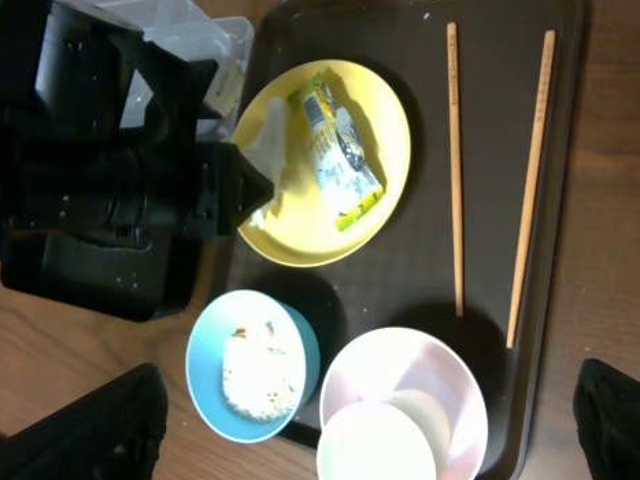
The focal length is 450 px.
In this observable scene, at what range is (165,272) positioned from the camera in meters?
0.429

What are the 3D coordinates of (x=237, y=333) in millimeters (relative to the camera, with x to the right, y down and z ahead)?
(-74, 86, 419)

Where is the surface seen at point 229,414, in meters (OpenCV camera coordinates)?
(-0.076, 0.149, 0.387)

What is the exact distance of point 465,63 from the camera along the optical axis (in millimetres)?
352

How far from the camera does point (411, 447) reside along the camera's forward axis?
0.254 m

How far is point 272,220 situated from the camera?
42.3 centimetres

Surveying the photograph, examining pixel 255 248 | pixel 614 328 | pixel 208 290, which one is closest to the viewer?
pixel 614 328

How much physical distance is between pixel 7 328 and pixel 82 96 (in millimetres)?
499

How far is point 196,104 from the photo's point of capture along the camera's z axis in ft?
1.013

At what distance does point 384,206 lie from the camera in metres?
0.363

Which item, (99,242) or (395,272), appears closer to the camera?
(99,242)

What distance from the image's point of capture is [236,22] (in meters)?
0.471

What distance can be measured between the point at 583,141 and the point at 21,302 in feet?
2.163

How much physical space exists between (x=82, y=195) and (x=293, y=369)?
0.698 ft

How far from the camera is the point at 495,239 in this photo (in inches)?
12.75

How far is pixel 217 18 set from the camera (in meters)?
0.480

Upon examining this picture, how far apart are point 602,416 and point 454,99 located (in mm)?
322

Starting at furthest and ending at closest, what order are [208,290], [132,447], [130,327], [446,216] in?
[130,327] > [208,290] > [446,216] > [132,447]

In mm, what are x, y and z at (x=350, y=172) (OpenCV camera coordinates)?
(25, -55, 363)

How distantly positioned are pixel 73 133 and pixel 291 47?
0.851ft

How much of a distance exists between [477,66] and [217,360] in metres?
0.338

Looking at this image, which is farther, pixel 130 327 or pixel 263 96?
pixel 130 327
